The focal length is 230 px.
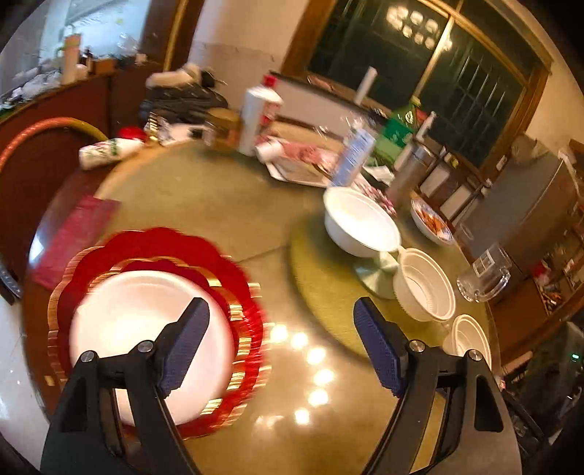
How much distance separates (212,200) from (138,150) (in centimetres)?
23.9

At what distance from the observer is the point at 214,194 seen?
0.39 metres

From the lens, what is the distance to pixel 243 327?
0.633ft

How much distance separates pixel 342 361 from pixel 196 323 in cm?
24.3

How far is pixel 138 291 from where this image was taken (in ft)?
0.57

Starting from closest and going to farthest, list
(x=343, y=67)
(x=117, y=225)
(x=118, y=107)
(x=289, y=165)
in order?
(x=117, y=225)
(x=289, y=165)
(x=118, y=107)
(x=343, y=67)

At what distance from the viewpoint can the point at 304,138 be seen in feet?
2.44

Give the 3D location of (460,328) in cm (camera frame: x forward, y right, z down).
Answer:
(29.8, 33.7, 16.6)

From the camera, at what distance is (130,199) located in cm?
30.9

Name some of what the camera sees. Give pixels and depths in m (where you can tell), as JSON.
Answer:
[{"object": "glass mug", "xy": [485, 276]}, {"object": "round green mat", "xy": [329, 278], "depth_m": 0.330}, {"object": "red booklet", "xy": [73, 238]}, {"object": "white plate", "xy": [139, 322], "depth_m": 0.172}]

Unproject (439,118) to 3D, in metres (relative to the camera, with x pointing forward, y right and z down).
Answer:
(1.265, 1.254, -0.962)

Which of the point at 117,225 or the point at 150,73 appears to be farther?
the point at 150,73

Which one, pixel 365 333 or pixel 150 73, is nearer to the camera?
pixel 365 333

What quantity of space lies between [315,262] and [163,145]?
438 millimetres

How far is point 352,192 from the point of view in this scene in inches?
16.05

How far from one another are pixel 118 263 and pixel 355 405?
1.075 ft

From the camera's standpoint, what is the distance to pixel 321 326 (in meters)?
0.29

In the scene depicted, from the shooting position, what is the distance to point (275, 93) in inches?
15.93
